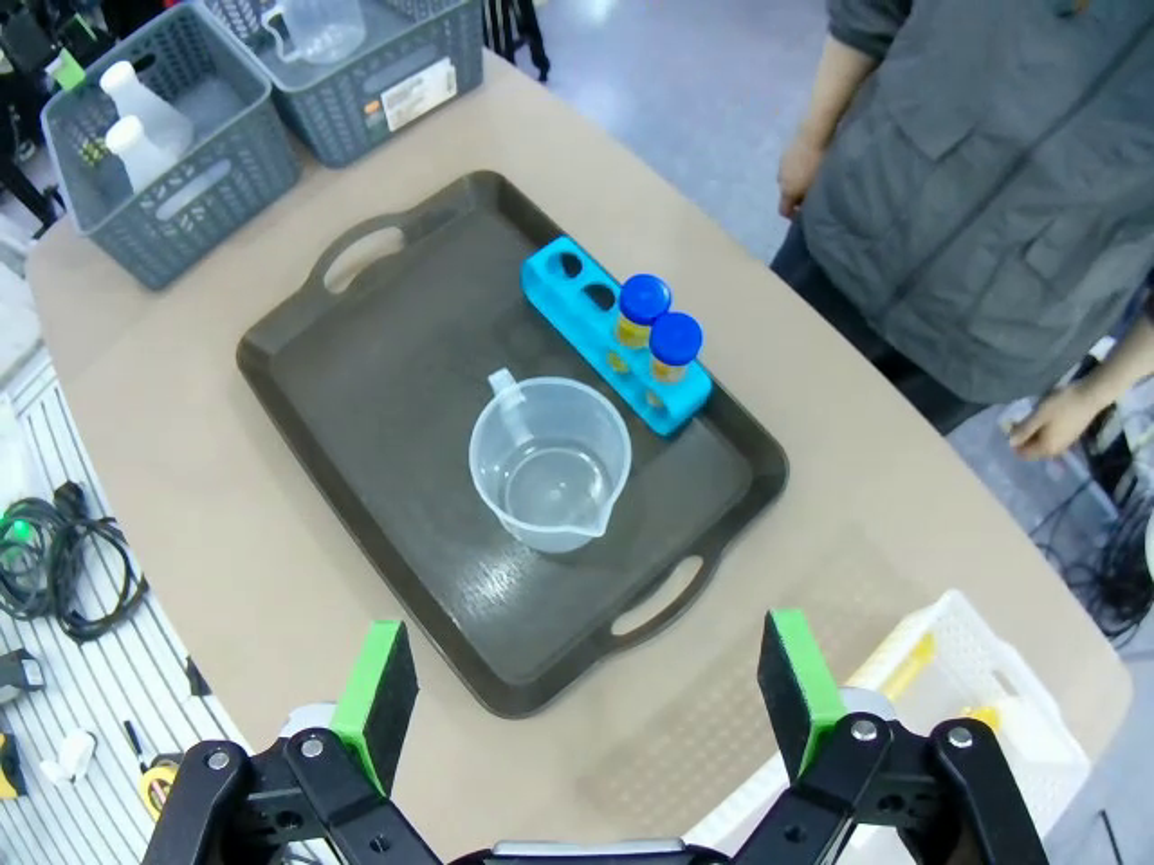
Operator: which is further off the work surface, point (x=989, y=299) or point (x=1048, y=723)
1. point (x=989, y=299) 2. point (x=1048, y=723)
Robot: 2. point (x=1048, y=723)
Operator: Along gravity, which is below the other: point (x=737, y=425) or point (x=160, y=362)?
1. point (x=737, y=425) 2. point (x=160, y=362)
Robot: 2. point (x=160, y=362)
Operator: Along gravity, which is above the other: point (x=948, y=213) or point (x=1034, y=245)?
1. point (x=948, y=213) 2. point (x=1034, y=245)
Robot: 2. point (x=1034, y=245)
